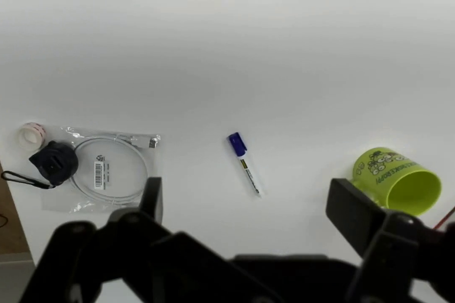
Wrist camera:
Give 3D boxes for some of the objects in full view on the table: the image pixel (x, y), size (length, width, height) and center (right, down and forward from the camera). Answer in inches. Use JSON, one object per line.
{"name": "white tape roll", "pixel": [30, 136], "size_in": [1.8, 1.5, 0.7], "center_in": [-12.1, -0.9, 17.9]}

